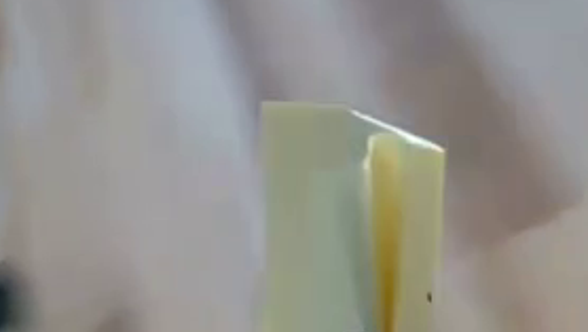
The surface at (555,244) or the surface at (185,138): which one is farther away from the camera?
The surface at (185,138)

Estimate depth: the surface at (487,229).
~20.8 cm

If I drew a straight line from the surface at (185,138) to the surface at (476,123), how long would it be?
~10.4 cm

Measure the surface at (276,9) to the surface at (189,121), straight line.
~6.1 cm

